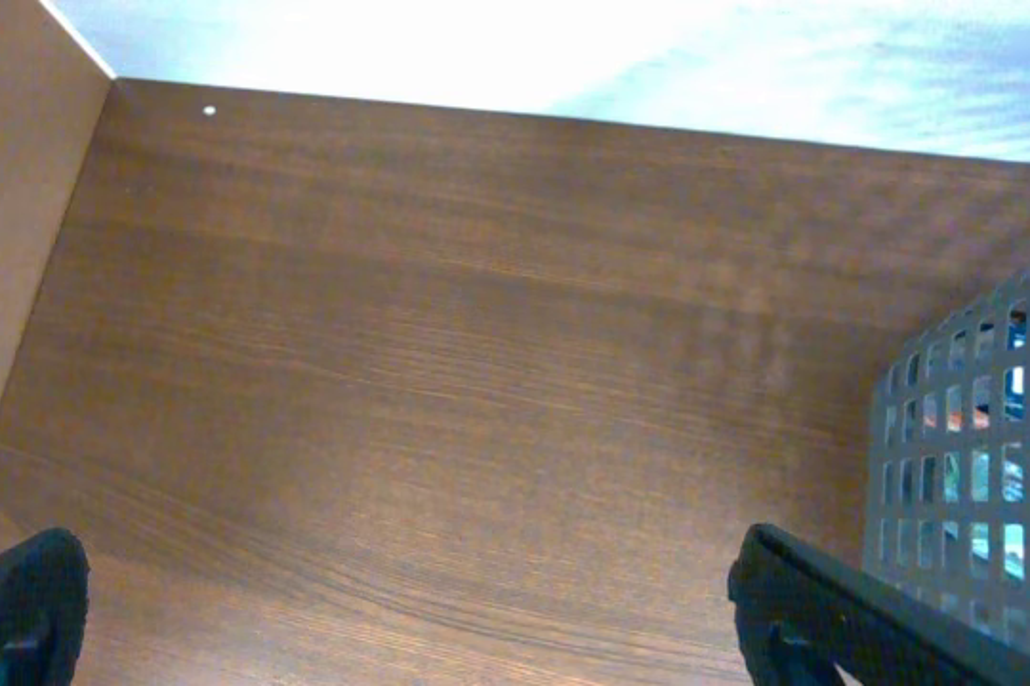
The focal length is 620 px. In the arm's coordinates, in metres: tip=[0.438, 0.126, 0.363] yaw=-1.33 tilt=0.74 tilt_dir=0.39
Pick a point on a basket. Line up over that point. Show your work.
Basket: at (948, 475)
Spot straight below the gripper: (495, 527)
Offset right in the image ~ 0.251 m
Offset up in the image ~ 0.032 m
Image right, in the arm's axes = (cos(yaw), sin(yaw)) = (cos(-1.33), sin(-1.33)) = (0.238, -0.971)
Image up, in the arm's axes = (-sin(yaw), cos(yaw)) = (0.971, 0.238)
Move = offset right * image right + offset up * image up = 0.251 * (0.238, -0.971) + 0.032 * (0.971, 0.238) = (0.091, -0.236) m
New position = tip + move = (0.438, 0.126) + (0.091, -0.236) = (0.529, -0.110) m
Length of the move = sqrt(0.091**2 + (-0.236)**2) = 0.253 m
Lined up to begin with (within 0.02 m)? 0.253 >= 0.02, so no
